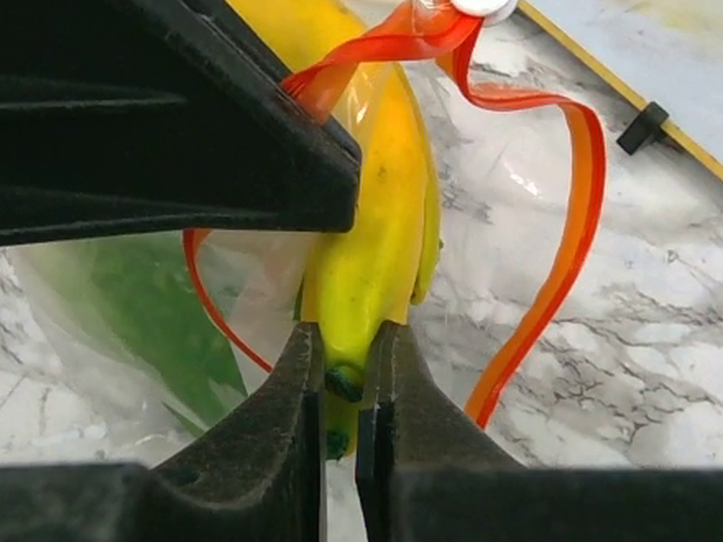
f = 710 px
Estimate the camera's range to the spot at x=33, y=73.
11.4cm.
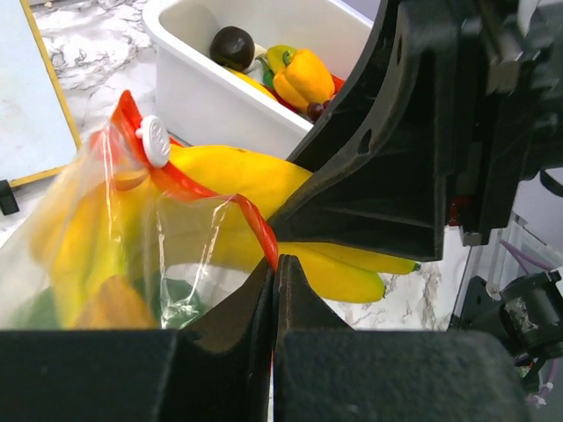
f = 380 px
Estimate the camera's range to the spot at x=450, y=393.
3.0cm.
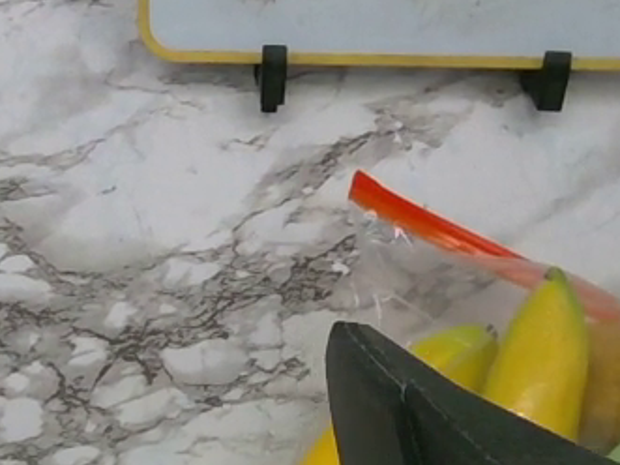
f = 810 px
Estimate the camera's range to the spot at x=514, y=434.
9.7cm.
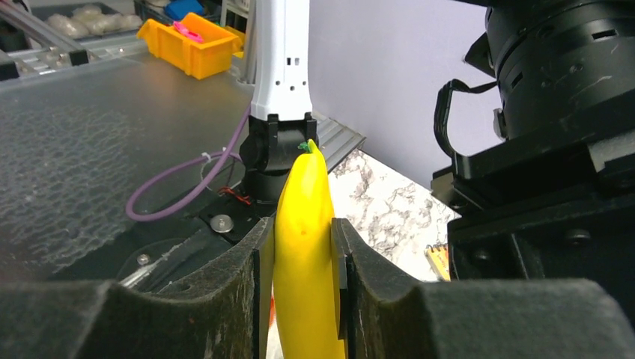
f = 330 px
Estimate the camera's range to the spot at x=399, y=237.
51.0cm.
